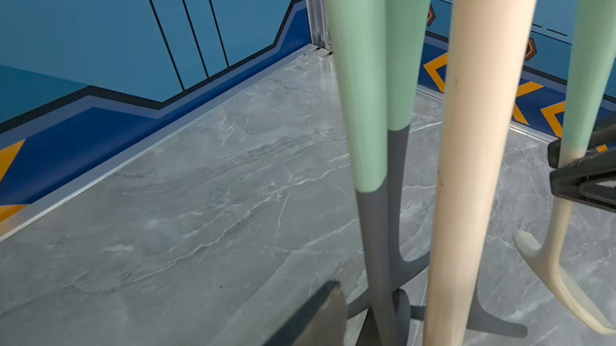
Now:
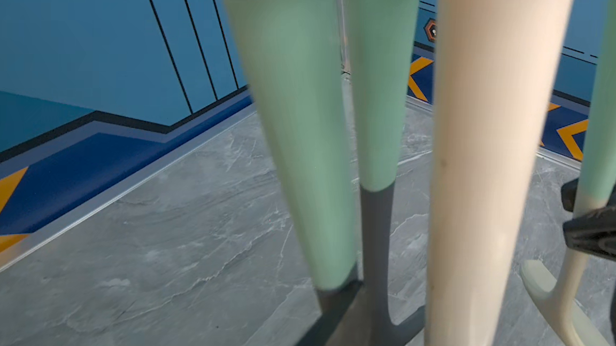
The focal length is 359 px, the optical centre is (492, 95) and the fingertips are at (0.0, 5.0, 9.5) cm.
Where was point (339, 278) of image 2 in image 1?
[377, 184]
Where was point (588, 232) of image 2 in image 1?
[571, 177]
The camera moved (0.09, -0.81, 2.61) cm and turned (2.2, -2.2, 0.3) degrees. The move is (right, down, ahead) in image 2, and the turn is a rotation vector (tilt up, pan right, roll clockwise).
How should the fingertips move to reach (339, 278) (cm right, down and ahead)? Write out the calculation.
Match in image 1: (377, 184)
Lens distortion: small
With the camera's turn undone = (377, 184) rotated by (-2.2, 2.2, -0.3) degrees = (391, 198)
Shift in y = 198 - 278 = -80 px
Pixels from centre = 198 - 95 = 103 px
Depth = (focal length * move down - pixels from centre * move ahead) / shift = (359 * (-0.81) - 103 * 2.61) / (-80) = (-290.79 - 268.83) / (-80) = -559.62 / (-80) = 7.0 cm
Right of the camera: about -3.0 cm
Down from the camera: about 3.4 cm
From the fingertips = (right, down, depth) - fingertips = (-3.0, 3.4, 7.0) - (0.0, 5.0, 9.5) = (-3.0, -1.6, -2.5) cm
Would closing now pinch that exact spot? no
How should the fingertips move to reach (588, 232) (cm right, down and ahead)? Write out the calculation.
Match in image 1: (571, 177)
Lens distortion: small
With the camera's turn undone = (571, 177) rotated by (-2.2, 2.2, -0.3) degrees = (587, 192)
Shift in y = 192 - 232 = -40 px
Pixels from centre = 192 - 95 = 97 px
Depth = (focal length * move down - pixels from centre * move ahead) / shift = (359 * (-0.81) - 97 * 2.61) / (-40) = (-290.79 - 253.17) / (-40) = -543.96 / (-40) = 13.6 cm
Right of the camera: about 3.7 cm
Down from the camera: about 4.9 cm
From the fingertips = (right, down, depth) - fingertips = (3.7, 4.9, 13.6) - (0.0, 5.0, 9.5) = (3.7, -0.1, 4.1) cm
Would closing now pinch that exact spot? no
